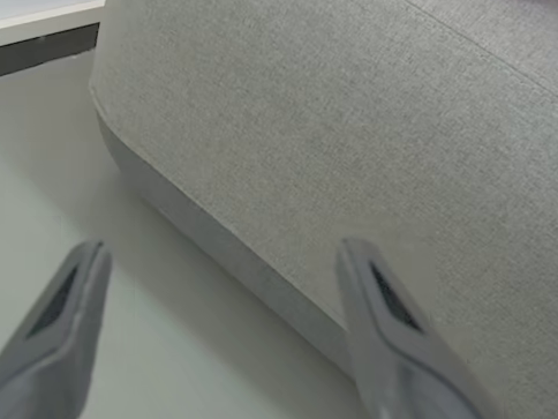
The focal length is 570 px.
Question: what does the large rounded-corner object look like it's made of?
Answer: It looks like it's covered in woven fabric.

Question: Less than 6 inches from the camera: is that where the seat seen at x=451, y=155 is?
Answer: no

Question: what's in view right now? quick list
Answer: A large grey upholstered piece, a smooth pale floor, a dark strip with a pale edge at the top left, and two gripper fingers.

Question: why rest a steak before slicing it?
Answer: Resting helps the meat hold onto its juices instead of losing them on the cutting board.

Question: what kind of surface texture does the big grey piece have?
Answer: fine, speckled weave

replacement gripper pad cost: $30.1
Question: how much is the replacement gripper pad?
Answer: $30.1

